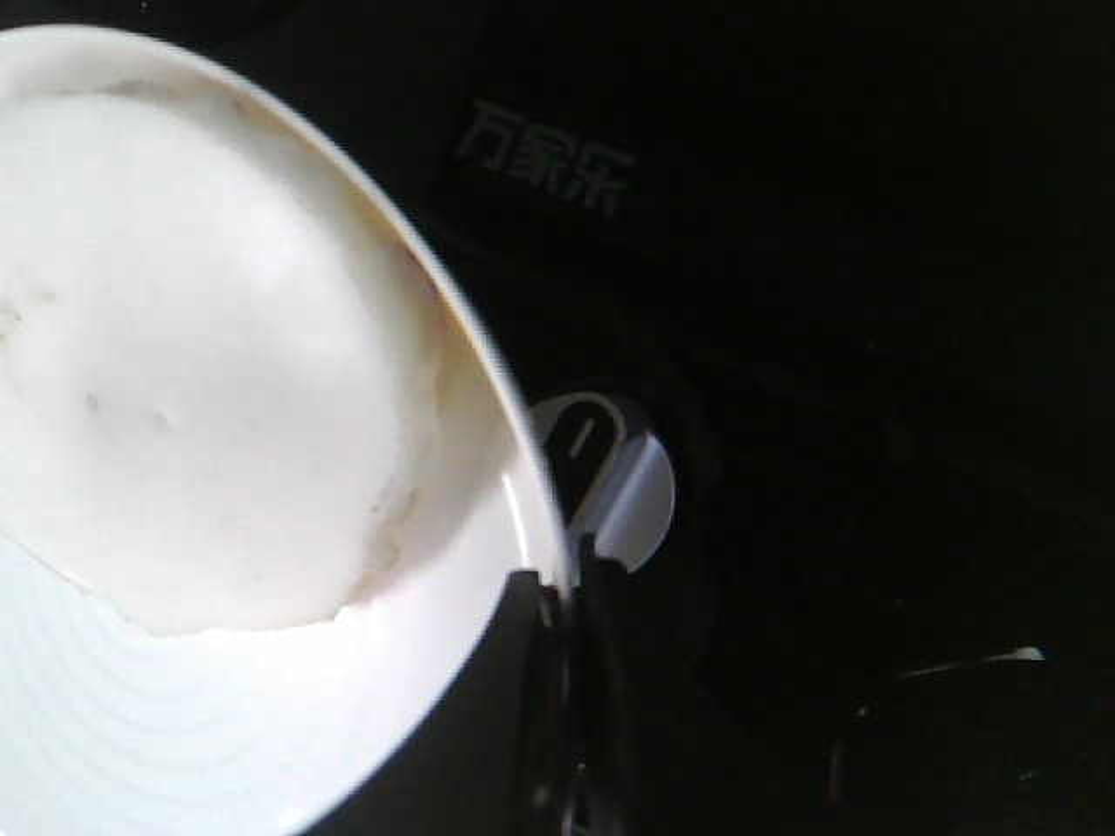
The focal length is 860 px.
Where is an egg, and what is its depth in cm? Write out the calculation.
Location: (222, 340)
Edge pixels: (222, 96), (222, 627)
Size in the image = 627 − 96 = 531 px
Actual size ≈ 7.9 cm
Depth = focal length × actual size / size in the image = 860 × 7.9 / 531 = 12.8 cm
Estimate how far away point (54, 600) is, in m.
0.151
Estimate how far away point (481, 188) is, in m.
0.214
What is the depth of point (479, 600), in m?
0.128
